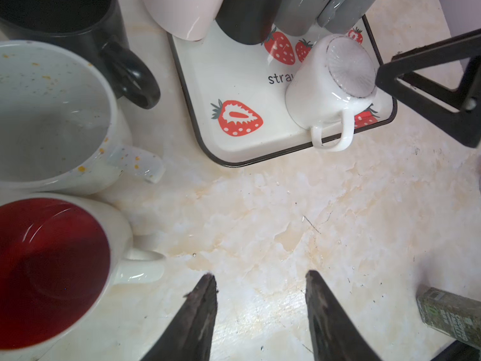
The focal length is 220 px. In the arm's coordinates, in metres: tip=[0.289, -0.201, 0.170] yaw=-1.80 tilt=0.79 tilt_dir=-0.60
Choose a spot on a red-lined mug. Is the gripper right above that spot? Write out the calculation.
Red-lined mug: pixel (27, 273)
Going straight down, the gripper lands at: (207, 251)
Error right in the image ~ -0.146 m
Error up in the image ~ -0.008 m
Image right, in the arm's axes = (cos(yaw), sin(yaw)) = (cos(-1.80), sin(-1.80)) = (-0.227, -0.974)
Image up, in the arm's axes = (-sin(yaw), cos(yaw)) = (0.974, -0.227)
Move = error right * image right + error up * image up = -0.146 * (-0.227, -0.974) + (-0.008) * (0.974, -0.227) = (0.025, 0.144) m
Goal = tip + move = (0.289, -0.201) + (0.025, 0.144) = (0.314, -0.057) m
Distance to move = sqrt(0.025**2 + 0.144**2) = 0.146 m
Lined up (within 0.02 m)? 0.146 >= 0.02, so no
